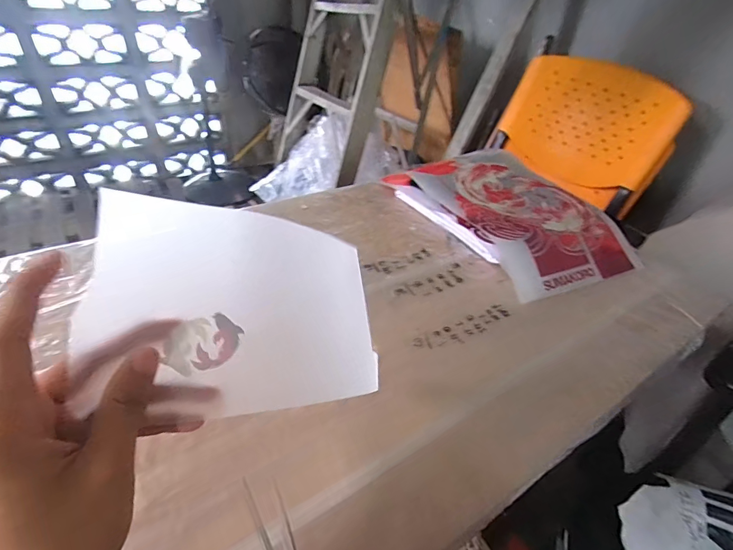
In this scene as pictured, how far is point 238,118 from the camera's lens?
224.1 centimetres

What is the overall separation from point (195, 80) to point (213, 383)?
220.9 centimetres

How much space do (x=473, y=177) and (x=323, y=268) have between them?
1.723ft

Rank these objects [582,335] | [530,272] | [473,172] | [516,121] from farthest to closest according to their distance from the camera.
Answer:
[516,121] → [473,172] → [530,272] → [582,335]

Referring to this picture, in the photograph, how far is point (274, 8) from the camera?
78.26 inches

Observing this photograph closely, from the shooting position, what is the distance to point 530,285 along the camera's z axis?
0.552 m

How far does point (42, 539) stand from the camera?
0.522 ft

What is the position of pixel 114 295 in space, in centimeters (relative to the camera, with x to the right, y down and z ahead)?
(-13.4, 1.1, 21.0)

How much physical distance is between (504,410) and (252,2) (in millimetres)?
2136

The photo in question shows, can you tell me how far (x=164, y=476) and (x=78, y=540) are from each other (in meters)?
0.178

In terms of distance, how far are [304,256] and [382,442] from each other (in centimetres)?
18.9

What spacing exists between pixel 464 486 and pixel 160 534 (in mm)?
245

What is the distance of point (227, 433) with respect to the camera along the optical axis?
0.361 meters

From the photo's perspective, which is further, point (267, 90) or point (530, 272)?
point (267, 90)

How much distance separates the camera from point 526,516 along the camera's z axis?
101.8 centimetres

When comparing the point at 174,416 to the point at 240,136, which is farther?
the point at 240,136

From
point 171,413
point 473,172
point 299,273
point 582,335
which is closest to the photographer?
point 171,413

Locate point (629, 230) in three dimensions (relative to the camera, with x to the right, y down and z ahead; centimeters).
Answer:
(76.7, -12.8, 114.8)

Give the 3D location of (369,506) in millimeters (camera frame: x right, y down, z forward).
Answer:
(2, 189, 322)

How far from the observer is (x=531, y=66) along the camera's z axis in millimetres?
1198

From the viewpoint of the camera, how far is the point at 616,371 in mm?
460

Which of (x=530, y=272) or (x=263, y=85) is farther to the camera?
(x=263, y=85)

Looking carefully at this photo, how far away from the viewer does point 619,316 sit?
1.774ft
